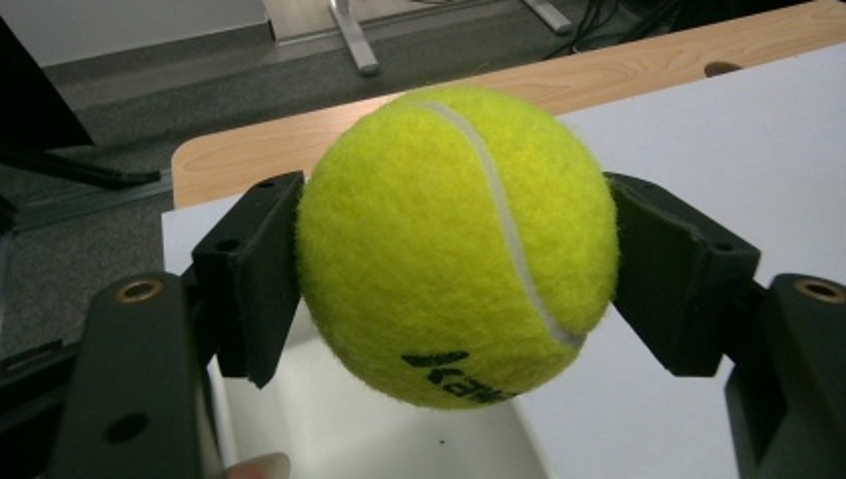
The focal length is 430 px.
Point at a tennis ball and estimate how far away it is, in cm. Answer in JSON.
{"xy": [455, 222], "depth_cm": 5.9}
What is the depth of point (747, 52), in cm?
48.3
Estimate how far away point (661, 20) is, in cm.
143.4
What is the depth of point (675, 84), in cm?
44.6
